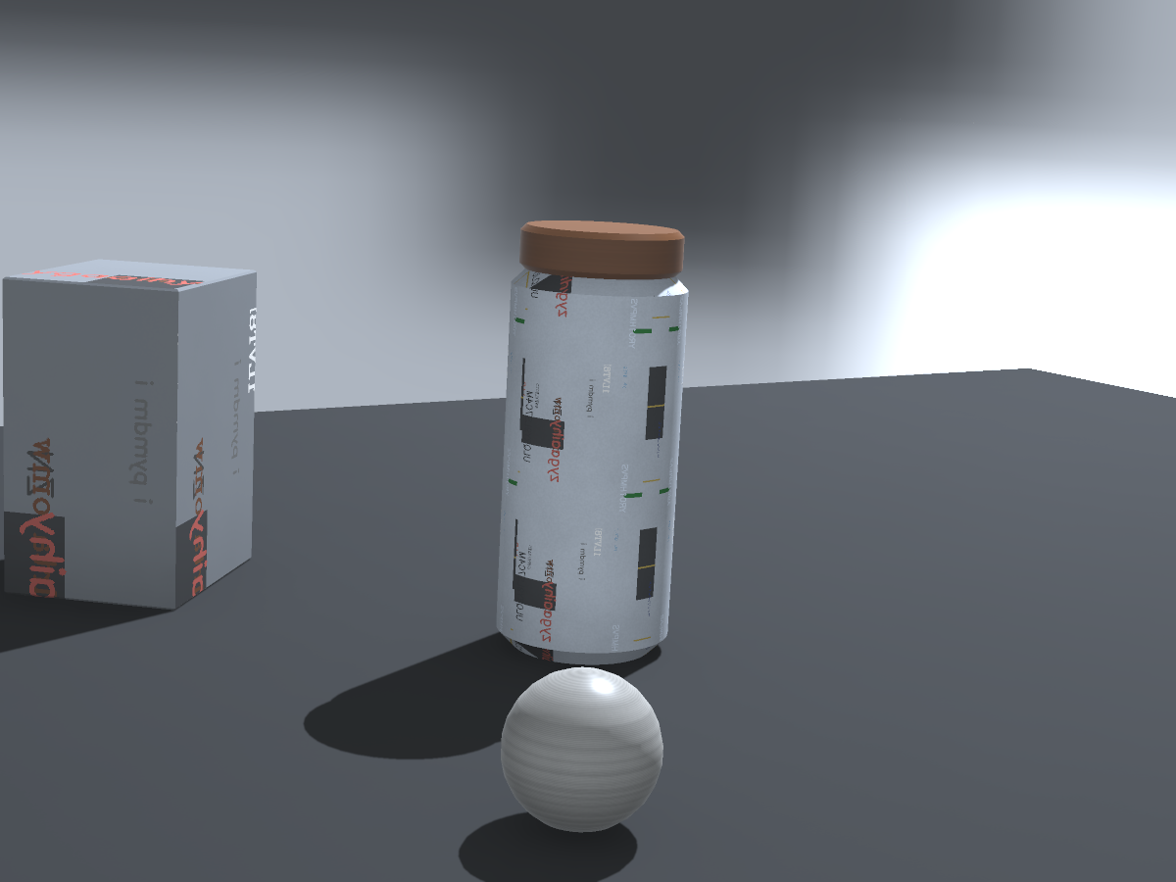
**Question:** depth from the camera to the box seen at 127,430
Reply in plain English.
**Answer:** It's 67 centimeters away.

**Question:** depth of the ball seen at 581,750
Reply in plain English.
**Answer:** It's 47 centimeters away.

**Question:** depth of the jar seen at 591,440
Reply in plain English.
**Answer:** It's 62 centimeters away.

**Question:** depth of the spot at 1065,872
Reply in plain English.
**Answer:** It's 49 centimeters away.

